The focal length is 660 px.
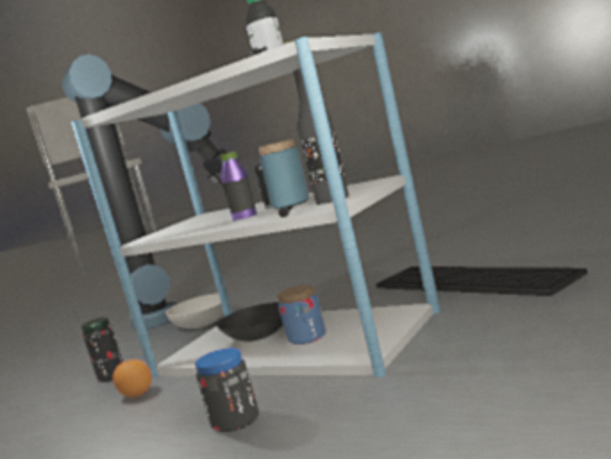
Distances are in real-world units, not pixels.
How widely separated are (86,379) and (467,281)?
85.4 centimetres

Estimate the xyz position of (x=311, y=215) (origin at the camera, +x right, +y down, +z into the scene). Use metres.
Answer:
(0.008, -0.022, 1.064)

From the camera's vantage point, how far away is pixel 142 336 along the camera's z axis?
130.7cm

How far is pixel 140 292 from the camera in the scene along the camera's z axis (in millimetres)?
1709

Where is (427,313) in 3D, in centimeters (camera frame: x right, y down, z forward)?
(23.3, 16.3, 129.7)

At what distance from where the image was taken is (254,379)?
1.183 meters

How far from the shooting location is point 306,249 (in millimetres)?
2302

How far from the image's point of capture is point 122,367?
1.216 meters

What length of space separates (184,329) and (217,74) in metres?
0.770

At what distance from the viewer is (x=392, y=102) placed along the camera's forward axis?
4.122 feet

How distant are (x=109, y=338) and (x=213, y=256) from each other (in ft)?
1.052

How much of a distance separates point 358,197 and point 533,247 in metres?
0.675

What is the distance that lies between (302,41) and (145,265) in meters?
0.933

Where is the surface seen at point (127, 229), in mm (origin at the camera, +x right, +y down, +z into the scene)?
(-472, -1, 1710)

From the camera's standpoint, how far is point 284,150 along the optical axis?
1.217 metres

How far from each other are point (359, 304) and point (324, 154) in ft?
0.795

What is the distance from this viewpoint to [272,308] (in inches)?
56.87

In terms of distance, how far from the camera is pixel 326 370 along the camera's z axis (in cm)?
112.8
